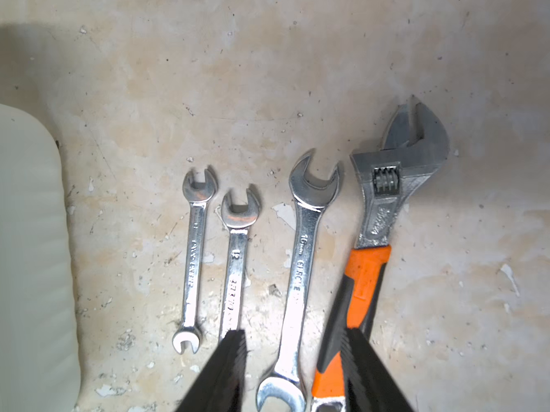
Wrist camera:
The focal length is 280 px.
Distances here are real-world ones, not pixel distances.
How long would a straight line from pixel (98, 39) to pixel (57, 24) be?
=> Approximately 0.033 m.
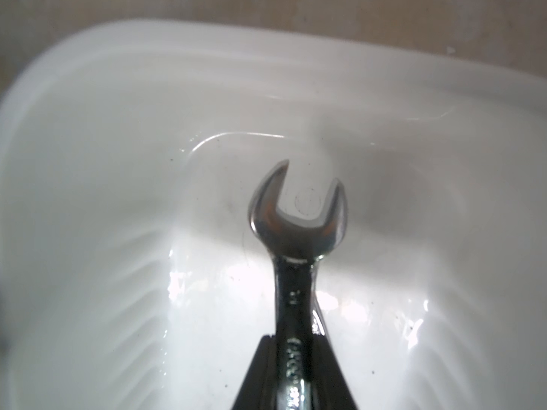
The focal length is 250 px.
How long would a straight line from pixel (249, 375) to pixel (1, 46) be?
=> Approximately 0.174 m.
